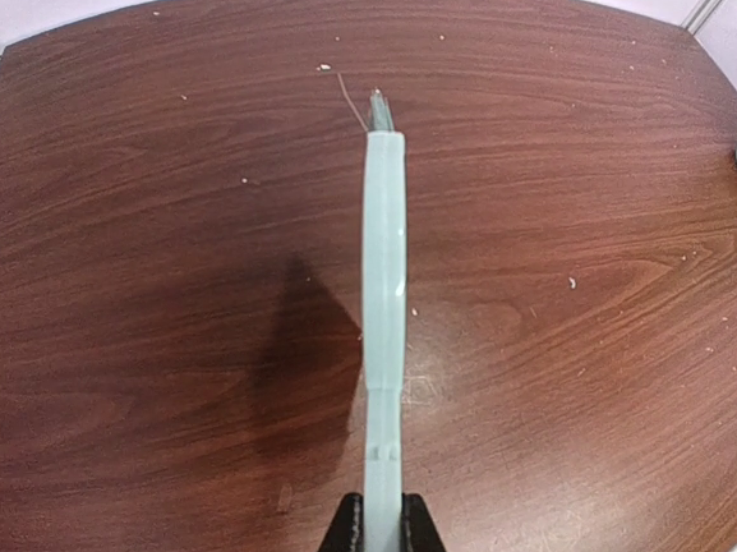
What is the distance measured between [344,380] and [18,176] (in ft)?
1.051

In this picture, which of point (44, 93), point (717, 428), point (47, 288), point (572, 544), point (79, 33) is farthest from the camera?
point (79, 33)

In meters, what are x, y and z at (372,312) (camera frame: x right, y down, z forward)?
(0.001, 0.008, 0.097)

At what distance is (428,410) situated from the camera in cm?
25.3

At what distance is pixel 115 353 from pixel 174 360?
4.2 centimetres

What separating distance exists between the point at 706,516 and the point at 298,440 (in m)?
0.337

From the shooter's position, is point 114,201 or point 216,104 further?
point 216,104

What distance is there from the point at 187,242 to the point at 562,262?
0.276 metres

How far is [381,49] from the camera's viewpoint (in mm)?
380

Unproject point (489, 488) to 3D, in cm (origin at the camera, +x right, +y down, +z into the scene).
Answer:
(7.5, 13.2, 23.7)

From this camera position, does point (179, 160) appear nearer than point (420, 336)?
No

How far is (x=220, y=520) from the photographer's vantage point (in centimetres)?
21.0

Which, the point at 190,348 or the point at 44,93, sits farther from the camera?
the point at 44,93

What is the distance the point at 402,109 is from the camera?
34.9 cm

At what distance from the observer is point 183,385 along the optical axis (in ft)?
0.782

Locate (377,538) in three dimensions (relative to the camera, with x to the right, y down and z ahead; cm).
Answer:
(0.2, 5.3, 7.5)

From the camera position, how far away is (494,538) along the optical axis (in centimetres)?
22.4

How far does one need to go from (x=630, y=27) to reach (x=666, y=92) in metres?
0.157

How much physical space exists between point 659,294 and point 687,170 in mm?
195

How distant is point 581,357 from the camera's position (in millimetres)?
281

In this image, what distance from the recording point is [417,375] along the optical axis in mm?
261

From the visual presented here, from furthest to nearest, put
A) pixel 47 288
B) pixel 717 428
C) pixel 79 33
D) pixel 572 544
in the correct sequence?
pixel 79 33 > pixel 717 428 > pixel 47 288 > pixel 572 544

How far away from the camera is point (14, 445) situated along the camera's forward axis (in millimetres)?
202
